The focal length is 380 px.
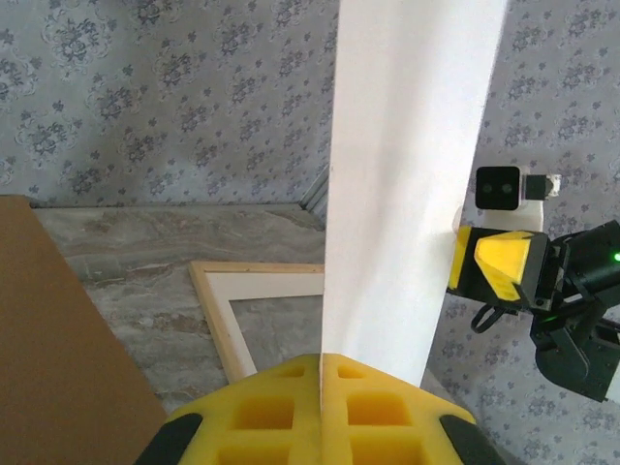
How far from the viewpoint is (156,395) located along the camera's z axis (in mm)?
414

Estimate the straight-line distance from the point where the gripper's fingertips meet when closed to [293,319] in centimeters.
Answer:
55.0

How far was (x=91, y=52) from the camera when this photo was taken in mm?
407

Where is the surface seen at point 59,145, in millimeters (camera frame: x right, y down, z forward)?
(-315, -108, 464)

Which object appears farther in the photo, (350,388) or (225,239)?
(225,239)

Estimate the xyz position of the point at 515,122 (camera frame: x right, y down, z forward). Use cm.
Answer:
(37.7, -20.8, 70.8)

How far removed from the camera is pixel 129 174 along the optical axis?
56.5cm

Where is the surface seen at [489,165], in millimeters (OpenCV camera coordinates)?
(343, -133, 741)

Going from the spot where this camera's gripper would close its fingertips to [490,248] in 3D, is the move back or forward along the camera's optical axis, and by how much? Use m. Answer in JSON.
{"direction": "forward", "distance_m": 0.185}

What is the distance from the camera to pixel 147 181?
59.9cm

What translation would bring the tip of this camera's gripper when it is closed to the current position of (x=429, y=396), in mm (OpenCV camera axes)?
(20, -5, -24)

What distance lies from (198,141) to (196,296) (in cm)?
24.3

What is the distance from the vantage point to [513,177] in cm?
33.5

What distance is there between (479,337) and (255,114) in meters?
0.617

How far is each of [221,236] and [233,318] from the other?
6.95 inches

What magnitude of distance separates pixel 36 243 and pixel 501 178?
521mm

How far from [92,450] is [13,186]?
1.091 ft

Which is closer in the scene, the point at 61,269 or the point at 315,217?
the point at 61,269

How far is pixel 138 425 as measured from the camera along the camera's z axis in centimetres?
38.1

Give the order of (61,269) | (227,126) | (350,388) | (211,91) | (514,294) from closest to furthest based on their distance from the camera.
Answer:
(350,388), (514,294), (61,269), (211,91), (227,126)

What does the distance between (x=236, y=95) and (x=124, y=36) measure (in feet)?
0.616

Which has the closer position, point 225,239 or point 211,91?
point 211,91

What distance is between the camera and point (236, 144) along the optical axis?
2.176 feet

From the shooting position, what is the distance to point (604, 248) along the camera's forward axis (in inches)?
13.51

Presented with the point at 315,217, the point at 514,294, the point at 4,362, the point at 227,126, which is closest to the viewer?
the point at 514,294

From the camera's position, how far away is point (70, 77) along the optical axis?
41.2cm

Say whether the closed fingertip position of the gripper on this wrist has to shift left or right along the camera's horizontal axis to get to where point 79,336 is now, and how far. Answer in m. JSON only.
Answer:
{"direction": "left", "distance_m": 0.256}
